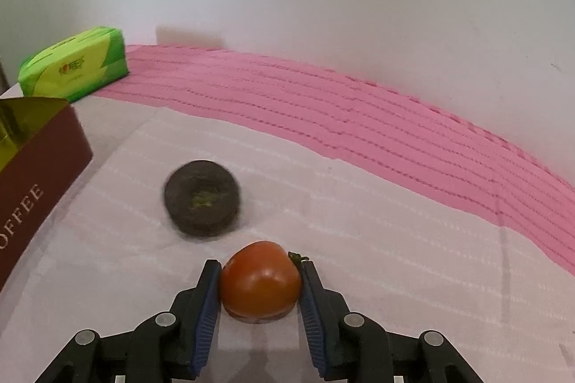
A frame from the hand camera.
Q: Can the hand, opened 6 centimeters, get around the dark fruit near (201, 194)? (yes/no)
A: yes
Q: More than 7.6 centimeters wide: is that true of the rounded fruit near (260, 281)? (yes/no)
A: no
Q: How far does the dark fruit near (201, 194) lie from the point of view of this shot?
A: ~13.4 centimeters
